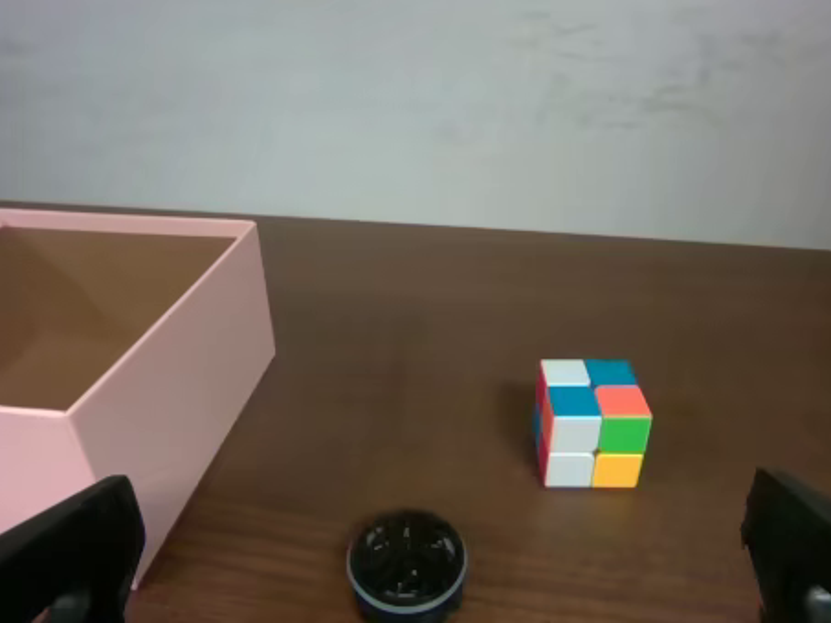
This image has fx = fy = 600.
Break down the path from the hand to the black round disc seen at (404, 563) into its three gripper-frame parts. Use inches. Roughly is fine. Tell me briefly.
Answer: 0 in left, 6 in down and 4 in forward.
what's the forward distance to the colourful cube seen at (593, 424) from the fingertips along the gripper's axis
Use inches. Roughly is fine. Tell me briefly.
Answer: The colourful cube seen at (593, 424): 7 in.
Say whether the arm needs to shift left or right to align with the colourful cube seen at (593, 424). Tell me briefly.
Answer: Looks like right.
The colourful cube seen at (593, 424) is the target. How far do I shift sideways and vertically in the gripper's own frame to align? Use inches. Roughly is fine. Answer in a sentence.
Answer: You'd move 3 in right and 4 in down.
